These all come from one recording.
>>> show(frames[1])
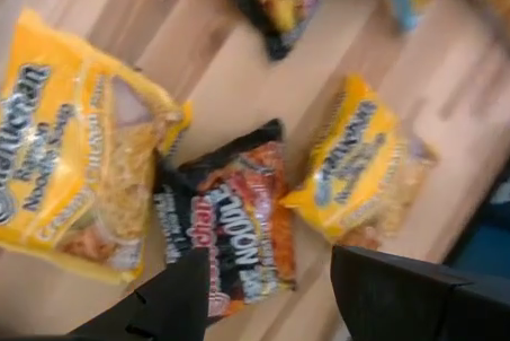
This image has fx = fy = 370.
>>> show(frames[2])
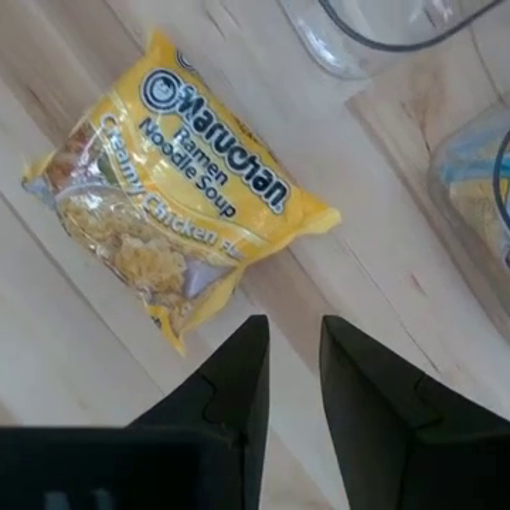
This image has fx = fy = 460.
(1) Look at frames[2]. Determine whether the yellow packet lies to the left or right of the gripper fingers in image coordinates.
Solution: left
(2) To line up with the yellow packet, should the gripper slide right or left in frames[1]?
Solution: left
